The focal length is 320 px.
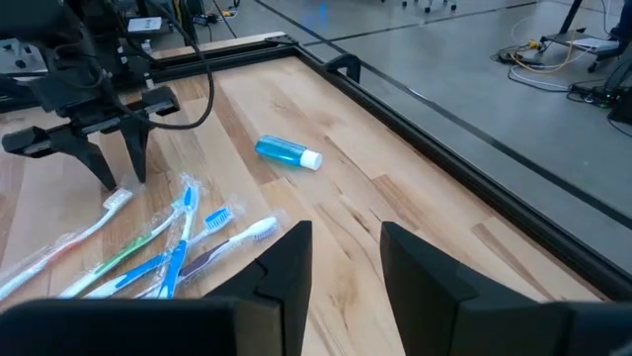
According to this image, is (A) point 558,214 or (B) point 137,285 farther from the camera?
(A) point 558,214

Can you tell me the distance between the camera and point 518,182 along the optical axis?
168.3 cm

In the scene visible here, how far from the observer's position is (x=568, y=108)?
2296mm

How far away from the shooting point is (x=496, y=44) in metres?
3.242

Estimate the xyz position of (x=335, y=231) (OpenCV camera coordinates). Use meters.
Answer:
(0.020, 0.056, 0.346)

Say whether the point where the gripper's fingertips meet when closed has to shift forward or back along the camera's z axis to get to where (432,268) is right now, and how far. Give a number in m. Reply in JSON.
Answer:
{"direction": "back", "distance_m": 0.038}

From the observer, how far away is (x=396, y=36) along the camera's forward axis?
3.495 meters

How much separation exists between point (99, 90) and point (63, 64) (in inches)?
1.43

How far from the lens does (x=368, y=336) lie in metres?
0.263

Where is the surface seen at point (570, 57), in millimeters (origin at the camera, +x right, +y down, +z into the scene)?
(2285, -1095, 2860)

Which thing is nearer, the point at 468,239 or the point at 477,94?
the point at 468,239

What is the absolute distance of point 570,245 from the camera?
0.309 metres

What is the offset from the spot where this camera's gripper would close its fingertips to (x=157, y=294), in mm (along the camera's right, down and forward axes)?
(-149, 81, 168)

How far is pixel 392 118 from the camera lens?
0.491 metres

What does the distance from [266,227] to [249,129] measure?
21.7cm

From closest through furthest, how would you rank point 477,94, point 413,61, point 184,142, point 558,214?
point 184,142
point 558,214
point 477,94
point 413,61

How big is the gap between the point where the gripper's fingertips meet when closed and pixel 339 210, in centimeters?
26.1

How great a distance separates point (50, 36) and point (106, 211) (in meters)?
0.186

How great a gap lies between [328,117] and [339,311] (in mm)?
329

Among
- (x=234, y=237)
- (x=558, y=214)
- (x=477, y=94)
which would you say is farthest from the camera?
(x=477, y=94)

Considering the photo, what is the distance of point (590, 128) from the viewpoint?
82.26 inches

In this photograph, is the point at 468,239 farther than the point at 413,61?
No

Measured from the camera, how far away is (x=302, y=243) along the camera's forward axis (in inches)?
3.38

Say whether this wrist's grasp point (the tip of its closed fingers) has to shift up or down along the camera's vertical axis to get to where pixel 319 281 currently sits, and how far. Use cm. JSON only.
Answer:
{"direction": "down", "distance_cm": 7.7}

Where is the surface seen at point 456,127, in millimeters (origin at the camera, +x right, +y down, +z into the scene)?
(925, -346, 2105)

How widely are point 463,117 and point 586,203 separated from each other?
0.890m

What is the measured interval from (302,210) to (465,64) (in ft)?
10.083
